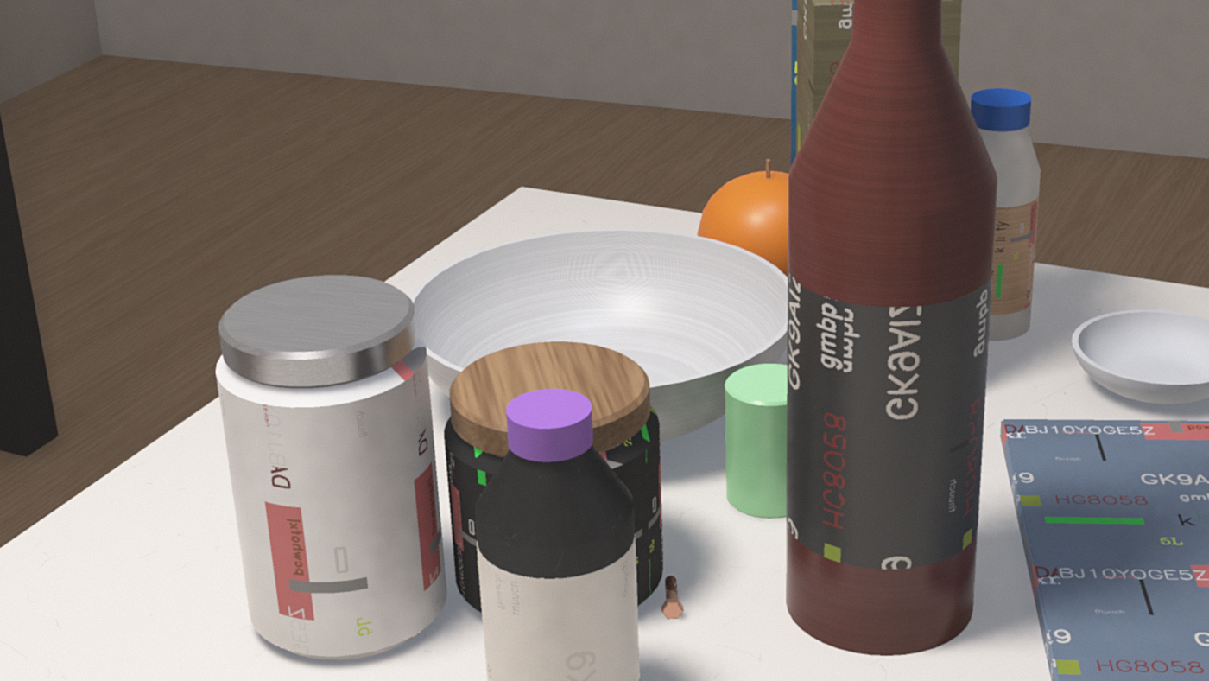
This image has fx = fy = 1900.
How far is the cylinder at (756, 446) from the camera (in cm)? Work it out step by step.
Physical size ≈ 6.7 cm
Endpoints: (756, 365), (756, 516)
Size in pixels = 516 - 365 = 151 px
Depth = focal length × physical size / size in pixels = 1900 × 6.7 / 151 = 84.3 cm
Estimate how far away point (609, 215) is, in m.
1.174
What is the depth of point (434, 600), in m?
0.765
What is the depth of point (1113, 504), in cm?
82.3
